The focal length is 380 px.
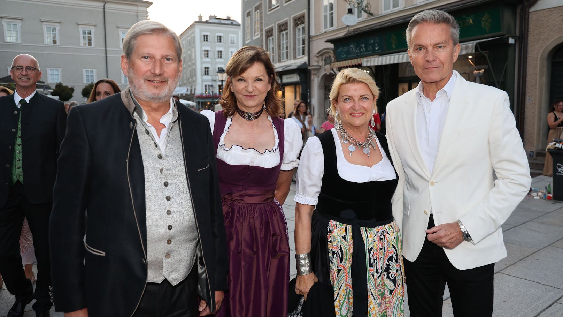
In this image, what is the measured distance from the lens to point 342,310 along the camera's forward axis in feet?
7.42

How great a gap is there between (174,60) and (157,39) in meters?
0.12

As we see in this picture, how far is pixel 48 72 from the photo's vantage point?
35500 mm

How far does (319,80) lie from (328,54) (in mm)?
1426

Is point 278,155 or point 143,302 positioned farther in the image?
point 278,155

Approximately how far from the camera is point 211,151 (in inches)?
78.1

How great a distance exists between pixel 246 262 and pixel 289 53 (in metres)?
18.8

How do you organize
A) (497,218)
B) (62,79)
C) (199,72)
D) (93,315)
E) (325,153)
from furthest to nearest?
(199,72) > (62,79) > (325,153) > (497,218) > (93,315)

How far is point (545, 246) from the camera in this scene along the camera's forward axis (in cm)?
452

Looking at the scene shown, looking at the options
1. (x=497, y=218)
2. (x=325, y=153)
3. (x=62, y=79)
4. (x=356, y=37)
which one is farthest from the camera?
(x=62, y=79)

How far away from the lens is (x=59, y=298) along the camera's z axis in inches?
62.7

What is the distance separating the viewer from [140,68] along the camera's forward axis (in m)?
1.80

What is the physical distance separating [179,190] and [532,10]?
34.9 ft

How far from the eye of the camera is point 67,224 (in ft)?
5.16

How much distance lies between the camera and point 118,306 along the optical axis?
164 centimetres

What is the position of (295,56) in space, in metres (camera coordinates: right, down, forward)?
(0.71, -5.25, 19.66)

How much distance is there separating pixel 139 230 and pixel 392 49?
1244 centimetres

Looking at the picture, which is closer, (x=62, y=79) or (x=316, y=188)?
(x=316, y=188)

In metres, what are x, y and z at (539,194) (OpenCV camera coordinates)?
(4.71, 0.66, 6.97)

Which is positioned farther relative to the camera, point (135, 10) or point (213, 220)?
point (135, 10)

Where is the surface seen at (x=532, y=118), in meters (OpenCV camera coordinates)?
(6.29, -1.01, 9.53)

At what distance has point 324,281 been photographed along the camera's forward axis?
2320 millimetres

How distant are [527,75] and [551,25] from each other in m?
1.21
